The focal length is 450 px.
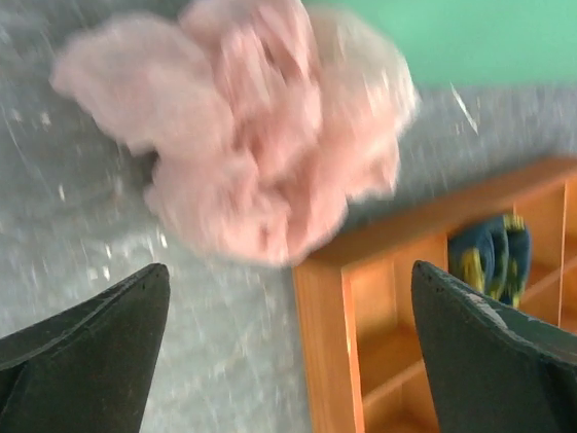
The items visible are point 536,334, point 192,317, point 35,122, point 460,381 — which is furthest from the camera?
point 192,317

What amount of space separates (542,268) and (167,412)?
1.108ft

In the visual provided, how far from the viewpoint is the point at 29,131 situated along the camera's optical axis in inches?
7.40

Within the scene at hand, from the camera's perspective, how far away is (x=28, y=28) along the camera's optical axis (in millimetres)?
182

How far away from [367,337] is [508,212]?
13.7 centimetres

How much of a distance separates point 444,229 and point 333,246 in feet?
0.241

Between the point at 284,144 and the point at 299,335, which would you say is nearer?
the point at 284,144

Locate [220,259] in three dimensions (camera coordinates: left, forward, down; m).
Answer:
(0.038, 0.249, 0.024)

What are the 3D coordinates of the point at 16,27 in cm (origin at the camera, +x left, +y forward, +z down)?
(11.0, 18.0, -7.7)

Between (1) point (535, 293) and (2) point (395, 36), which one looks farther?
(1) point (535, 293)

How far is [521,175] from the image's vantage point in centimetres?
39.0

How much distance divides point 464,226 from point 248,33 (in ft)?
0.630

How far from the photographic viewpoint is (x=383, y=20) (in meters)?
0.183

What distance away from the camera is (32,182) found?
191mm

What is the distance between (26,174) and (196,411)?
157 mm

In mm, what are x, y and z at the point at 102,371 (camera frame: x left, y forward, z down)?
(41, 98, 34)

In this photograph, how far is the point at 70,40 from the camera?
0.191m

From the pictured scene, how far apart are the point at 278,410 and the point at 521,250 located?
21.0cm

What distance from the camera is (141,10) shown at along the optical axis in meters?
0.206

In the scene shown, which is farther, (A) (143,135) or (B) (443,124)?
(B) (443,124)

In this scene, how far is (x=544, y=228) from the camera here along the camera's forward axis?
0.394 metres

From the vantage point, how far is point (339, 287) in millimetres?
243

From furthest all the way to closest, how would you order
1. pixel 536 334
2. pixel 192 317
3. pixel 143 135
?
pixel 192 317
pixel 143 135
pixel 536 334
